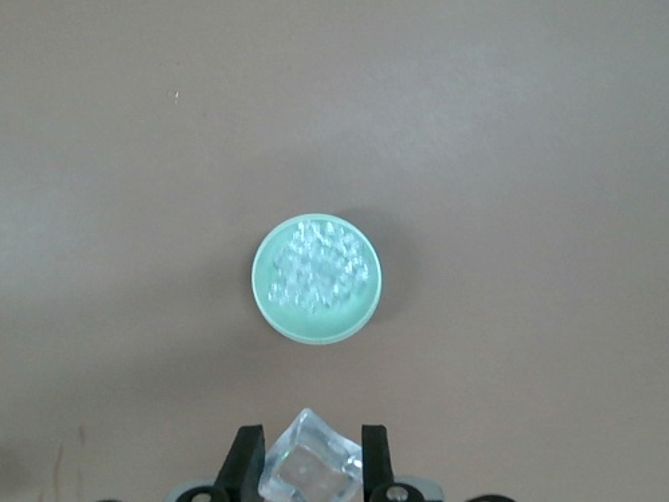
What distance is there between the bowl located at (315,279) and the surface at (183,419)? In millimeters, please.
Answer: 239 mm
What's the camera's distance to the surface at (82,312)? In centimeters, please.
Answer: 60.3 cm
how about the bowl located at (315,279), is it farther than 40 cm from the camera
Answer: yes
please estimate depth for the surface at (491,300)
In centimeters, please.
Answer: 58.1 cm
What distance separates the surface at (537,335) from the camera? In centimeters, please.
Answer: 58.5 cm
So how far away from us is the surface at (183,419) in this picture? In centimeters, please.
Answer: 61.6 cm
